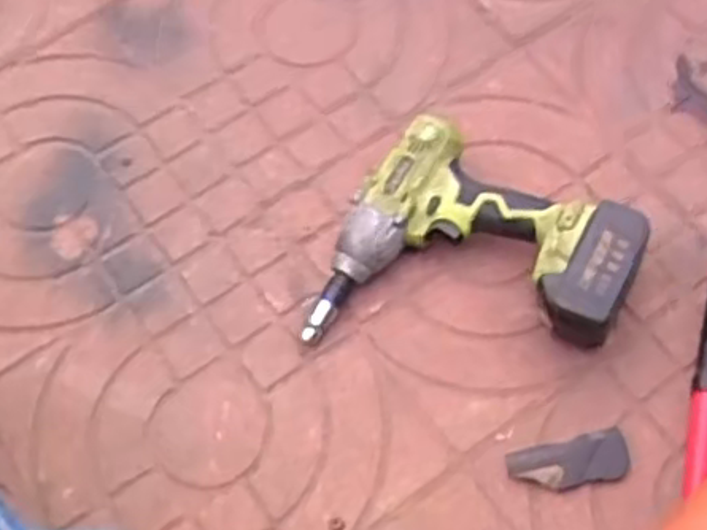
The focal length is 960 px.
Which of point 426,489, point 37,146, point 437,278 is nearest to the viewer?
point 426,489

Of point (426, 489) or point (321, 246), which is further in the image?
point (321, 246)

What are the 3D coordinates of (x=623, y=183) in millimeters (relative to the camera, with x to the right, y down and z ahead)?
(256, -78, 899)

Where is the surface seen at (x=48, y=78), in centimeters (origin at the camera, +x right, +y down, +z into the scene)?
(-30.8, -18.9, 100.8)

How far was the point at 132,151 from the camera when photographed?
3.130 feet

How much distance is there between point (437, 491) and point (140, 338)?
0.964 ft

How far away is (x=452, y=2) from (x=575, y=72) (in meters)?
0.164

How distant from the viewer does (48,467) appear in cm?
80.3

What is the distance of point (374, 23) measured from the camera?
1025 mm

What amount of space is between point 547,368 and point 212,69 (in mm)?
472

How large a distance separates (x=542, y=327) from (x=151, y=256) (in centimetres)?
36.1

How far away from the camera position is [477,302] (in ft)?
2.797

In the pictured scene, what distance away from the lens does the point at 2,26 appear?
1.042 meters

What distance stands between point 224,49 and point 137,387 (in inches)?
14.98

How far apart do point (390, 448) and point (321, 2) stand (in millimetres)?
507

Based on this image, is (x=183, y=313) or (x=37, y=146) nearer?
(x=183, y=313)

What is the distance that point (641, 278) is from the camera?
859 mm

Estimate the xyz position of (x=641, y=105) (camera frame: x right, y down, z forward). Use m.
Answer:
(0.287, -0.160, 0.946)

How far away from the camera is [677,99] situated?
95.3 centimetres

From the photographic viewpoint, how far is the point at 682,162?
2.985 feet

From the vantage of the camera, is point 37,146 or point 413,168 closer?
point 413,168

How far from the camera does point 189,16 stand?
104.3 cm

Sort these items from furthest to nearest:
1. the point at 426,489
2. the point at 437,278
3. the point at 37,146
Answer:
the point at 37,146 > the point at 437,278 > the point at 426,489
